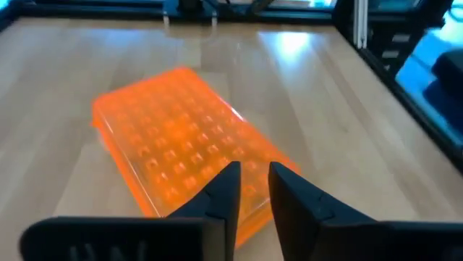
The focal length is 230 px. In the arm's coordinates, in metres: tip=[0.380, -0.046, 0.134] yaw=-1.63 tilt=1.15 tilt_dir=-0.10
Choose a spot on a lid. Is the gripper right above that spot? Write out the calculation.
Lid: at (180, 131)
Going straight down, the gripper lands: below the picture
Gap right in the picture ≈ -0.057 m
Gap up in the picture ≈ 0.100 m
Picture right, in the arm's axes = (cos(yaw), sin(yaw)) = (cos(-1.63), sin(-1.63)) = (-0.059, -0.998)
Picture up, in the arm's axes = (-sin(yaw), cos(yaw)) = (0.998, -0.059)
Move = gap right · picture right + gap up · picture up = -0.057 · (-0.059, -0.998) + 0.100 · (0.998, -0.059) = (0.103, 0.051) m
Target = tip + move = (0.380, -0.046) + (0.103, 0.051) = (0.483, 0.005) m
Distance to move = √(0.103² + 0.051²) = 0.115 m
Lined up (within 0.02 m)? 0.115 ≥ 0.02, so no
